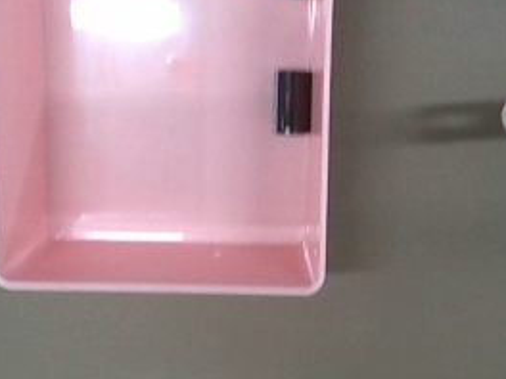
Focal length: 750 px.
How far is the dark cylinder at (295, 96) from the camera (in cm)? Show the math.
True size ≈ 5.0 cm
Opposite edges: (295, 71), (295, 134)
Size in pixels = 134 − 71 = 63 px
Distance = focal length × true size / size in pixels = 750 × 5.0 / 63 = 59.5 cm
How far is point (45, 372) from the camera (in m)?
0.647
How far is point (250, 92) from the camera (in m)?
0.611
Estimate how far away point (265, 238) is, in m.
0.625
